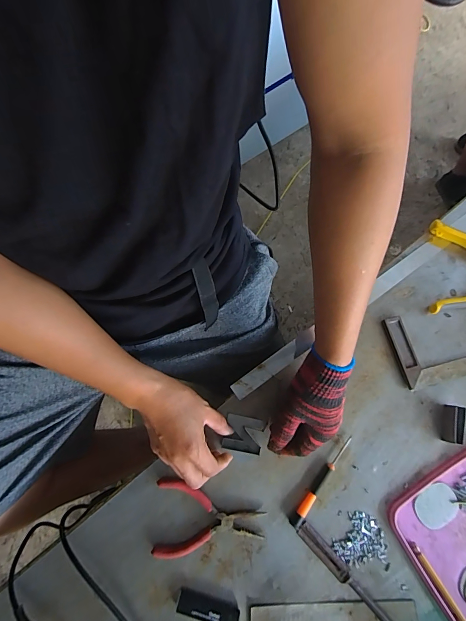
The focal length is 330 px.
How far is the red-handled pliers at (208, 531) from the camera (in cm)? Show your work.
Edges: (151, 554), (266, 513)
Physical size across the line of sight ≈ 16.3 cm
Apparent size = √((266 - 151)² + (554 - 513)²) = 122 px
Depth = focal length × physical size / apparent size = 330 × 16.3 / 122 = 44.1 cm
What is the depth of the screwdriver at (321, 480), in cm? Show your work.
Edges: (350, 436), (292, 526)
Physical size across the line of sight ≈ 14.9 cm
Apparent size = √((350 - 292)² + (526 - 436)²) = 107 px
Depth = focal length × physical size / apparent size = 330 × 14.9 / 107 = 46.0 cm
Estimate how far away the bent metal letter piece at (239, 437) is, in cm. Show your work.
Edges: (220, 441), (260, 449)
Physical size across the line of sight ≈ 5.9 cm
Apparent size = √((260 - 220)² + (449 - 441)²) = 41 px
Depth = focal length × physical size / apparent size = 330 × 5.9 / 41 = 47.5 cm
